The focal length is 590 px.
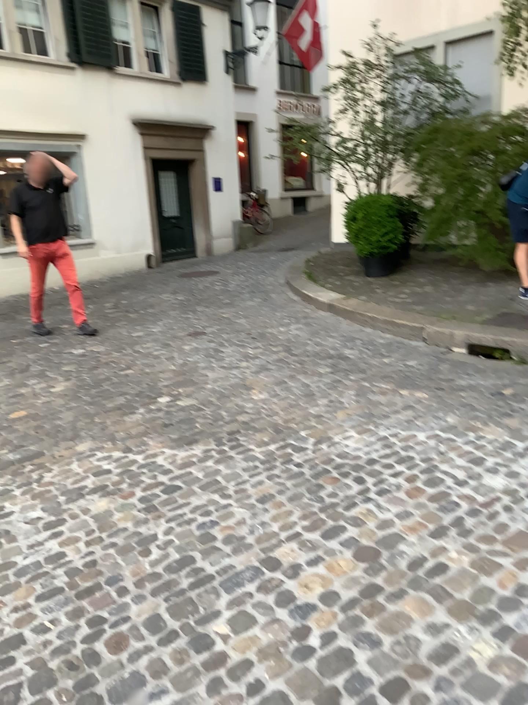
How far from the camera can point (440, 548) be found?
7.61 ft

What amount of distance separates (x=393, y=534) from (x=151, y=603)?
39.5 inches

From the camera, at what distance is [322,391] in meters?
4.11

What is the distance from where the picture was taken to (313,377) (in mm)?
4410

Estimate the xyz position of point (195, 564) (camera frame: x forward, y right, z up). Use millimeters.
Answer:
(2346, -279, -855)

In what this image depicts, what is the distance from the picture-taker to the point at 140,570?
2.34 meters

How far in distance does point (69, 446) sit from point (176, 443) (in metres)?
0.65

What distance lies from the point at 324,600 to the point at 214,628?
0.40m

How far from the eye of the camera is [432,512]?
101 inches

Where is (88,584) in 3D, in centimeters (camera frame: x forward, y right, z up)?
(228, -69, -91)

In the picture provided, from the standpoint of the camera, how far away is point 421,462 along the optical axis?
2.99 metres

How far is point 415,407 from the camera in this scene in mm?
3705

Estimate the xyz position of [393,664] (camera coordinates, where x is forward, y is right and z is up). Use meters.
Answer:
(1.81, 0.40, -0.97)

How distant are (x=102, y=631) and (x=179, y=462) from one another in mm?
1229

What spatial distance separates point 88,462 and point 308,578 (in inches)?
62.4

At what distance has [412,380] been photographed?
4219mm

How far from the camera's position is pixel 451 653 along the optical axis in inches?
72.1

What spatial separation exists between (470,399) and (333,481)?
137cm

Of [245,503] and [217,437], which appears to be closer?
[245,503]
